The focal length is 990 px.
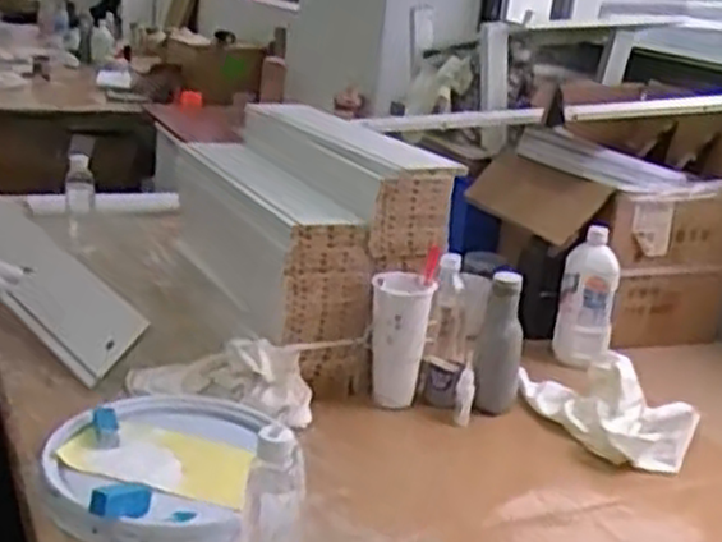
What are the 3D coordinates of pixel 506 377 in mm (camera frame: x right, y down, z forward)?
(207, 152, 1412)

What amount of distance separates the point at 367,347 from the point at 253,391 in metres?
0.192

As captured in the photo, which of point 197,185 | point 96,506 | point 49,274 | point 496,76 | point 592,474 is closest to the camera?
point 96,506

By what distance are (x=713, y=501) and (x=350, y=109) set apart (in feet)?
5.588

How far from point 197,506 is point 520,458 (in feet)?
1.525

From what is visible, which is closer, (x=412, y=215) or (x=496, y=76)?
(x=412, y=215)

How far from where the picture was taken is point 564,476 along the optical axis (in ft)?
4.208

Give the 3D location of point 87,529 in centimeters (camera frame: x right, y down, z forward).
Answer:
(-28.3, 26.7, 101.6)

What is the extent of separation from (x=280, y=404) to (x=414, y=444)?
0.190 metres

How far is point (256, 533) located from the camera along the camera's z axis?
0.919m

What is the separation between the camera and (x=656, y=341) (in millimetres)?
1730

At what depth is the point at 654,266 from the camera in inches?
66.64

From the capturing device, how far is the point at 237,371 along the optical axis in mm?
1334

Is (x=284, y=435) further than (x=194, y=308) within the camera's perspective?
No

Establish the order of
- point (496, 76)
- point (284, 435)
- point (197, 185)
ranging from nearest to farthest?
point (284, 435), point (197, 185), point (496, 76)

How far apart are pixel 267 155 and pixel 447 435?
70.5 centimetres

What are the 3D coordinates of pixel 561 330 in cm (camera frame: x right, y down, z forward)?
(32.9, 9.8, 163.2)

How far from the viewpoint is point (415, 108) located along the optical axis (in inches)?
83.25

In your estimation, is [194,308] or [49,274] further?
[194,308]

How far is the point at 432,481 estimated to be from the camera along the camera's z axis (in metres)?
1.242

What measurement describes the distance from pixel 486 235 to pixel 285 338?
2.327 feet

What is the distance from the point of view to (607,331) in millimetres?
1593

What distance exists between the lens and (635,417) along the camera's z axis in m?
1.355
